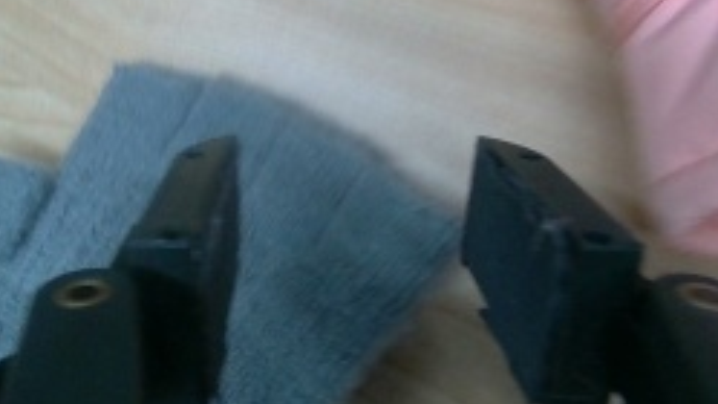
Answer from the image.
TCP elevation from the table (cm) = 3
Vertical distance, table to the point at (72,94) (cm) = 0
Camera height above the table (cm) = 14
